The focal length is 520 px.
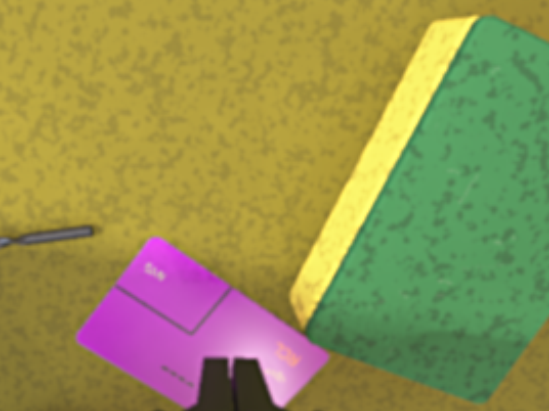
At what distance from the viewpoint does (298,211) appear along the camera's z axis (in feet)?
0.620

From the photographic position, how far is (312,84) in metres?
0.177

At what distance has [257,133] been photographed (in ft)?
0.585

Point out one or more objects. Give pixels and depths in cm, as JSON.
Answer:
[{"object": "sponge", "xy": [478, 205], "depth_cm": 16.4}, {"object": "card", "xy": [189, 326], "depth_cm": 19.4}]

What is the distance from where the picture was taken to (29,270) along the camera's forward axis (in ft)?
0.585

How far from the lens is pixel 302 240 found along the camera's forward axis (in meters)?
0.192
